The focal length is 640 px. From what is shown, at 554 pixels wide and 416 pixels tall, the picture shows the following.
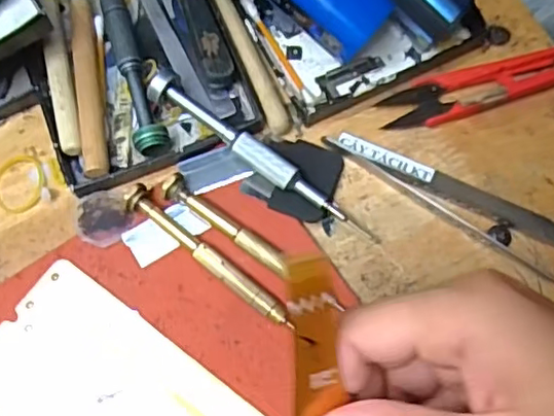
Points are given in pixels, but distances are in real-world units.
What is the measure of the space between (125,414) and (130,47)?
0.570 feet

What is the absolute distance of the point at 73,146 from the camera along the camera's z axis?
30.3 cm

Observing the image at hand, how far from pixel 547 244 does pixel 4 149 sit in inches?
10.43

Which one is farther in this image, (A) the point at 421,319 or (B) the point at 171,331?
(B) the point at 171,331

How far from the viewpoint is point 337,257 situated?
298 millimetres

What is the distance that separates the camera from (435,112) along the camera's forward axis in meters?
0.319

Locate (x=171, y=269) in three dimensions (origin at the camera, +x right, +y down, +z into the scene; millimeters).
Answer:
(-49, 28, 295)

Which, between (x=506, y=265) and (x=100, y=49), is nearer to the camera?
(x=506, y=265)

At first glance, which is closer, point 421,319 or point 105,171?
point 421,319

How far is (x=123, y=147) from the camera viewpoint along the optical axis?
31.2 cm

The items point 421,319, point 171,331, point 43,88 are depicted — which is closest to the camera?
point 421,319

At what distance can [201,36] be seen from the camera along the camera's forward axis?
316 millimetres

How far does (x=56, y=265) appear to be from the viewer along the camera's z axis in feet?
0.959

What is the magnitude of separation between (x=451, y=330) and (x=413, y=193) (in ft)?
0.379

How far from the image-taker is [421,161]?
0.311 meters

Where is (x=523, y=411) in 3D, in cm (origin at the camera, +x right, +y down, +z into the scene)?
(7.2, 5.9, 18.7)

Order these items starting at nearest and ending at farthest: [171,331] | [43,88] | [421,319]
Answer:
1. [421,319]
2. [171,331]
3. [43,88]

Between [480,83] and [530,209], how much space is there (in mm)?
67

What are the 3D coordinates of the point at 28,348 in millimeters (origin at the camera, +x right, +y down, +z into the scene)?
(-110, 62, 283)

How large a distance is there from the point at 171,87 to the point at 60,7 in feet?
0.281

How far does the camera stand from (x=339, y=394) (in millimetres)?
221

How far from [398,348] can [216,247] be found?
11.0 centimetres

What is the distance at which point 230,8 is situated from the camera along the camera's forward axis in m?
0.327
